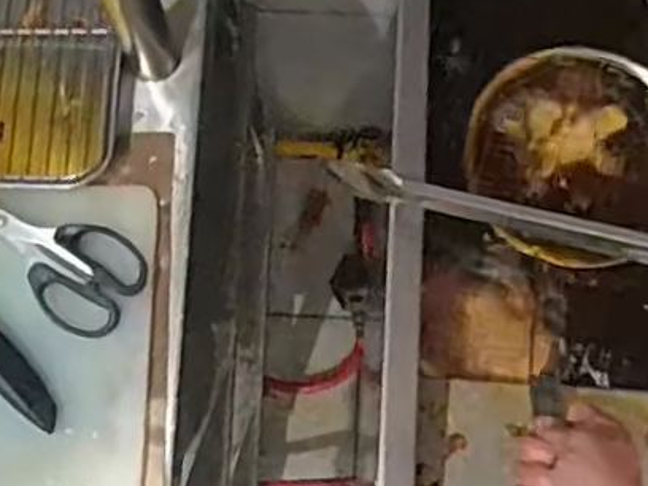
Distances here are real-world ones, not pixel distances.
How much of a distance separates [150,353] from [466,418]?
0.774ft

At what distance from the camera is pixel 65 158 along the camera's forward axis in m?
0.682

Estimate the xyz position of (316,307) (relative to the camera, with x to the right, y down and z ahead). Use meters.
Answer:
(-0.012, 0.104, 1.516)

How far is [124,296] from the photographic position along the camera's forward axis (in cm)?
64.0

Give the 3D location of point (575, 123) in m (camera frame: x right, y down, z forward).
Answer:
(0.211, -0.100, 0.788)

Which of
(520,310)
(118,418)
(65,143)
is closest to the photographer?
(118,418)

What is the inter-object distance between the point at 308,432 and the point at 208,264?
1.948ft

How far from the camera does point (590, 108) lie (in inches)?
31.51

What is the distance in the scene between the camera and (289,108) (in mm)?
1415

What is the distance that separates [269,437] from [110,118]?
89.7 cm

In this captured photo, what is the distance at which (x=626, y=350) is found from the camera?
2.484 ft

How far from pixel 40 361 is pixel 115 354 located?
50 mm

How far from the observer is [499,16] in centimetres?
80.4

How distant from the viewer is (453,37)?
810 mm

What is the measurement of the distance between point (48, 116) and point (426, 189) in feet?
0.931

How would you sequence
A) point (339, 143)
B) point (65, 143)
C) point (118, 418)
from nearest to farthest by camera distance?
point (118, 418) < point (65, 143) < point (339, 143)

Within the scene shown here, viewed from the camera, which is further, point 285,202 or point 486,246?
point 285,202

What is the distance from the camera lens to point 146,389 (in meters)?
0.637

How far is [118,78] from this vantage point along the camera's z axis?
683mm

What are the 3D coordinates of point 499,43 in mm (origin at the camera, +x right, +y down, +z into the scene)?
(152, -172, 814)

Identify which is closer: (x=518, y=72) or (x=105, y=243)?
(x=105, y=243)

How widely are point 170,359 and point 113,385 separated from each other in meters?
0.045

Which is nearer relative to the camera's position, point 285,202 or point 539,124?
point 539,124
